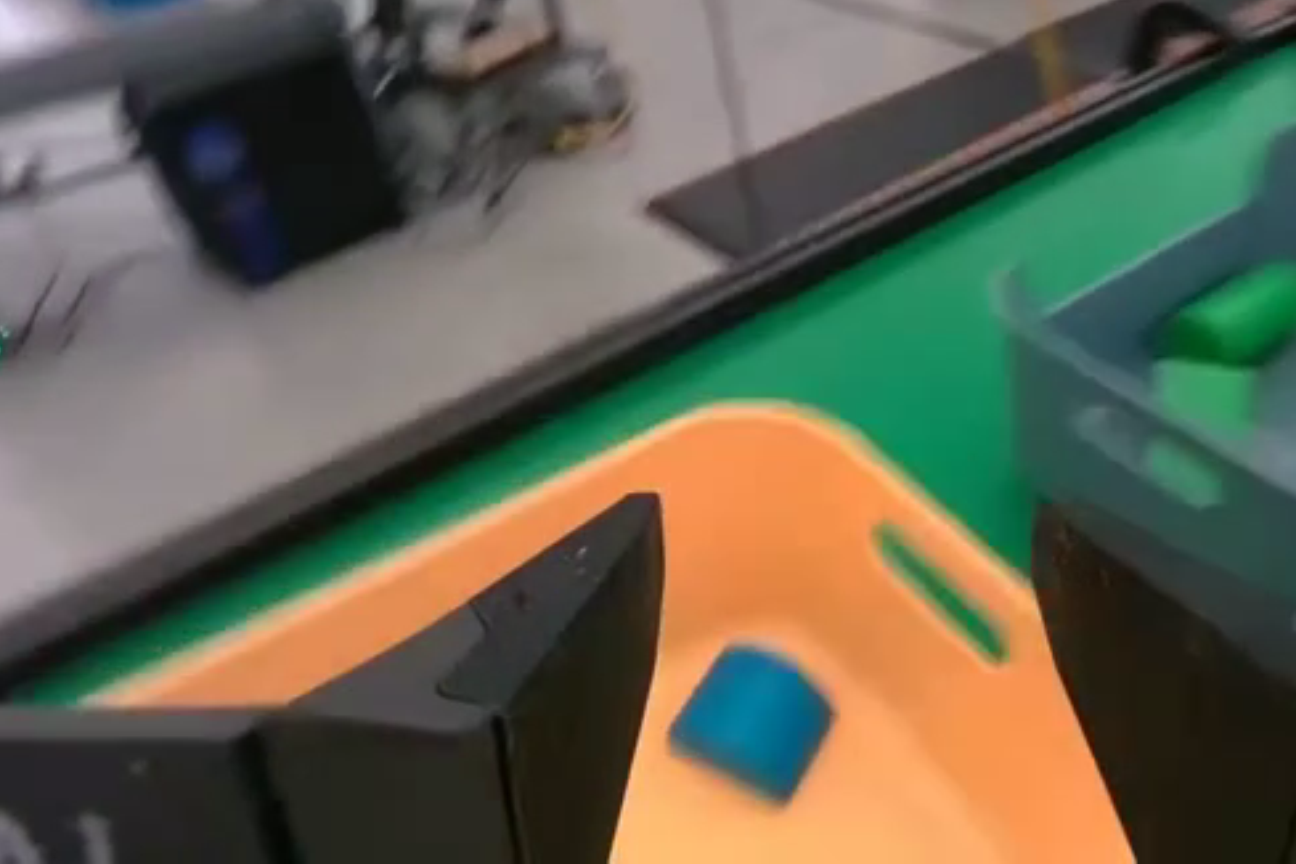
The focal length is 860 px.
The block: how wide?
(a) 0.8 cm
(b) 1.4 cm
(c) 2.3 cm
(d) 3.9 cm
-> d
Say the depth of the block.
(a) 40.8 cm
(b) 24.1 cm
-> b
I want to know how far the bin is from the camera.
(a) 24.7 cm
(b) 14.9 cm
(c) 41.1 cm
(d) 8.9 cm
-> a
